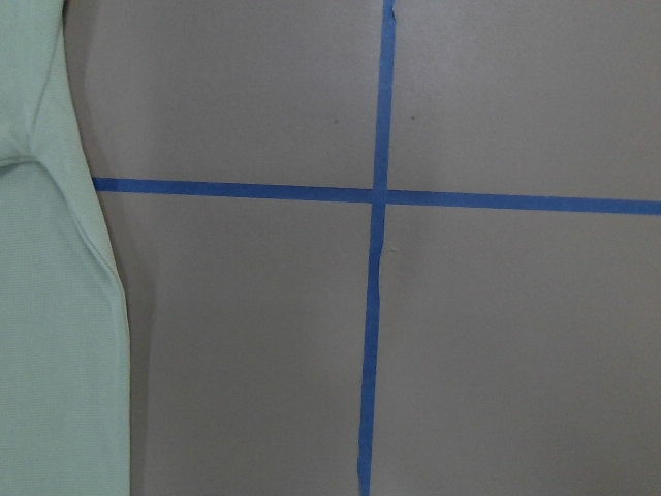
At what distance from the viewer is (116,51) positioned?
34.0 centimetres

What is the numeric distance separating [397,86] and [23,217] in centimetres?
27.8

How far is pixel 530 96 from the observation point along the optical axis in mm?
337

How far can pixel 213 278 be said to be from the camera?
1.108 ft

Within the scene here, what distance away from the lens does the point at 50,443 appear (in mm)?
332

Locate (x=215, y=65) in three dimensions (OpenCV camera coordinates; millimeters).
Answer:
(-83, -129, 340)

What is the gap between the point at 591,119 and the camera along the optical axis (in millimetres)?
336

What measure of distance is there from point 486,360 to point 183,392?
0.705 ft

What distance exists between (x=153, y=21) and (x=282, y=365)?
262 mm

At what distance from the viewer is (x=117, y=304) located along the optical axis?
33.3cm

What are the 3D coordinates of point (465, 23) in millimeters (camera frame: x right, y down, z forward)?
(94, -158, 338)

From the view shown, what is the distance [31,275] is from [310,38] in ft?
0.844

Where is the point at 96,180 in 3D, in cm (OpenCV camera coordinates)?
(-16.7, -4.7, 33.9)

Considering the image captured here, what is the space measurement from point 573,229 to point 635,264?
0.050 metres

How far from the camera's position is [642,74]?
0.336 metres

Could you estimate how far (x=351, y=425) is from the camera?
0.336 metres

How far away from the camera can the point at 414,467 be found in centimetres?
33.5

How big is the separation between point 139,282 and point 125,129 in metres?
0.109
